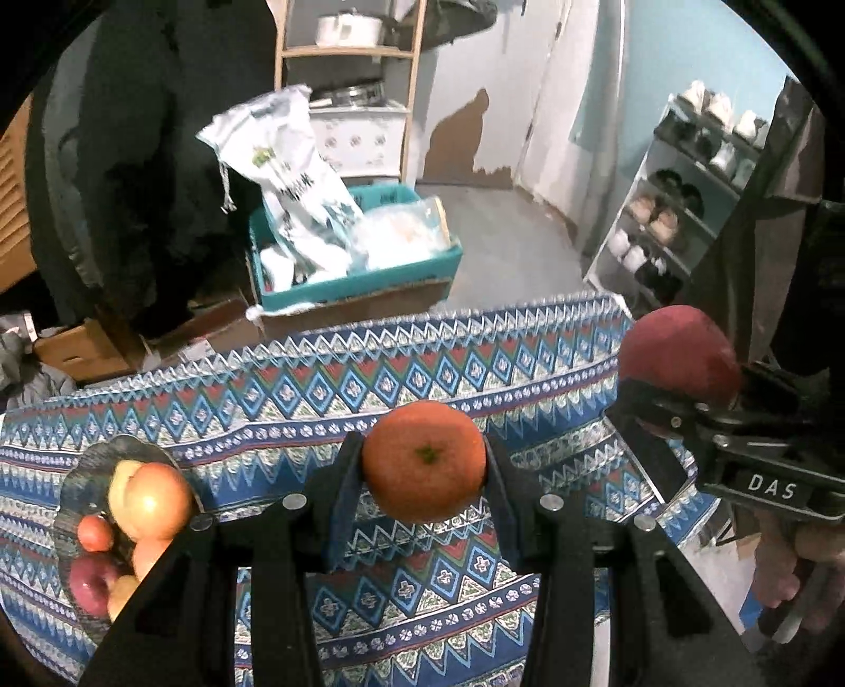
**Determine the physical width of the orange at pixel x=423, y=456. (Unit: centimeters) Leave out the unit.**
4.1

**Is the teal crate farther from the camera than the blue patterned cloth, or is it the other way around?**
teal crate

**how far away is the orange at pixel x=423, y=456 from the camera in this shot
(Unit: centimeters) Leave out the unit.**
9.7

